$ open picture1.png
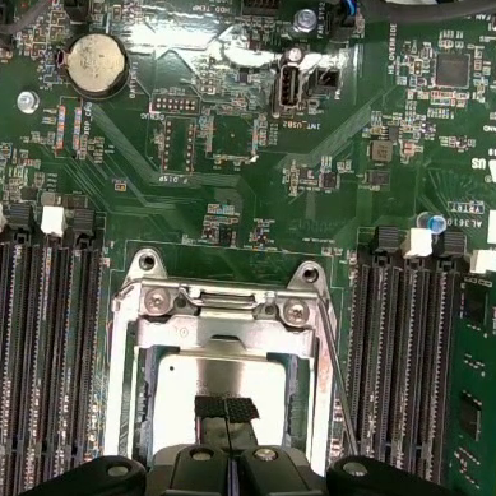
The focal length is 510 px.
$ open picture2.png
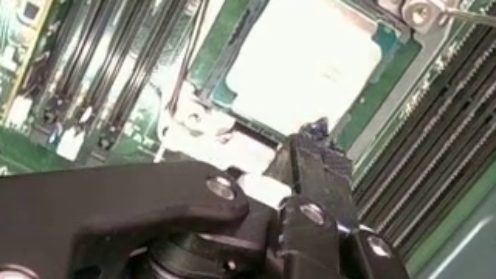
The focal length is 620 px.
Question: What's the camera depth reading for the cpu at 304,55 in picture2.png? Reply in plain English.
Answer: The camera is separated from the cpu at 304,55 in picture2.png by 204 mm.

